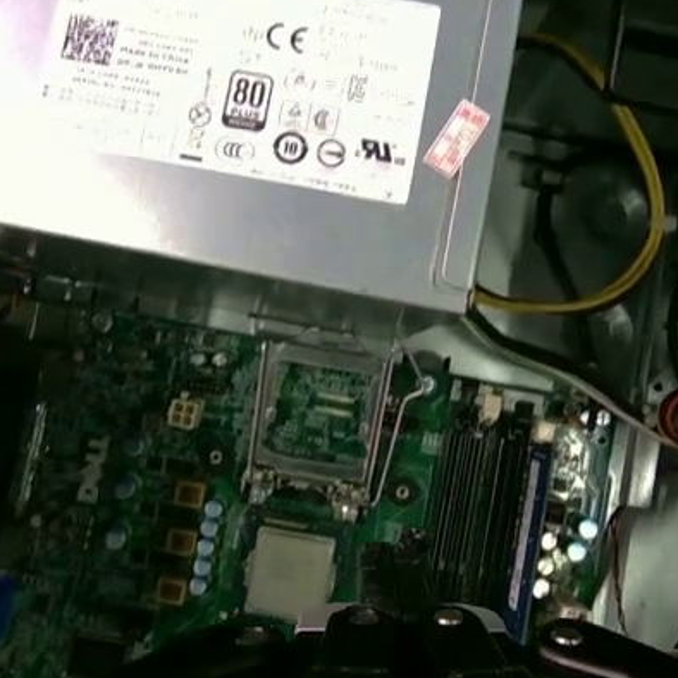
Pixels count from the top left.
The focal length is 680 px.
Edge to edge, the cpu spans 0.035 m.
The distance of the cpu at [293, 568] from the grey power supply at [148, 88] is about 0.192 m.
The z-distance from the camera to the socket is 0.271 m.
